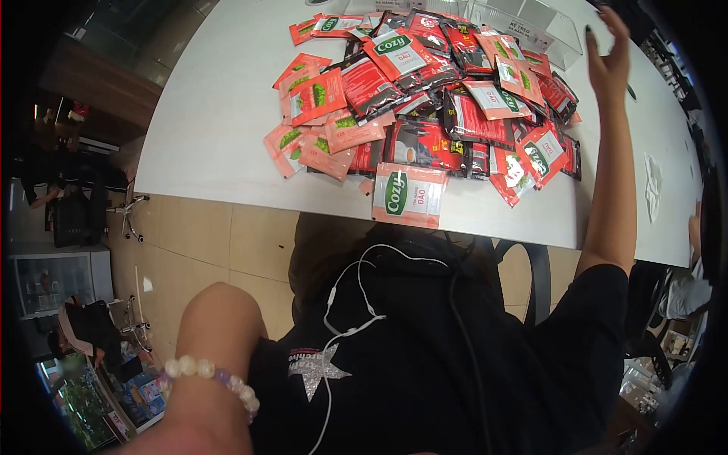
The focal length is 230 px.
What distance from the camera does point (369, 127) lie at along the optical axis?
239 mm

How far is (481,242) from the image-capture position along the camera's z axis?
48.6 centimetres

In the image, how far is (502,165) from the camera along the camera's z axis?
0.231 metres

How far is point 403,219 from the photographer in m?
0.258

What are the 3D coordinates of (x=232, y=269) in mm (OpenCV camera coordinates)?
(-681, 220, 1070)

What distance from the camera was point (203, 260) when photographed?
3.571ft

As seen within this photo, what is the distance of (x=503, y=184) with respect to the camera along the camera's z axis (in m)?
0.240

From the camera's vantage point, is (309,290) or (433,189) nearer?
(433,189)

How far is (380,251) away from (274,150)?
24.6 cm

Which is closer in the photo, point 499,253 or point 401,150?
point 401,150

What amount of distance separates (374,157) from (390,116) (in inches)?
2.09

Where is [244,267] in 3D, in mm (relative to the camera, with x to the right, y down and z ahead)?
(-595, 204, 1062)

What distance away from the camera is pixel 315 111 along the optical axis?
9.89 inches

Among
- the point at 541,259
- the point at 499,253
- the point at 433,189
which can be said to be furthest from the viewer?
the point at 499,253

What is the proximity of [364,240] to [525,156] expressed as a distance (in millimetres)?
363

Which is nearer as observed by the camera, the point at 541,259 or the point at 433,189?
the point at 433,189

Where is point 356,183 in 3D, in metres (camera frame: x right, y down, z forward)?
(-0.007, -0.051, 0.268)

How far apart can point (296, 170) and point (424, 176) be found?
15.3 cm

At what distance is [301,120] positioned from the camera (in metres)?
0.257

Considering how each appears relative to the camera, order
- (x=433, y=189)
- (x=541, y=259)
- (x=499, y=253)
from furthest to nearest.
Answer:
(x=499, y=253)
(x=541, y=259)
(x=433, y=189)

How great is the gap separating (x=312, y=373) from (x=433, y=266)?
0.234 meters

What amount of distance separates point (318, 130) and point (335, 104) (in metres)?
0.038

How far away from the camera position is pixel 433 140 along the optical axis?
0.239 metres
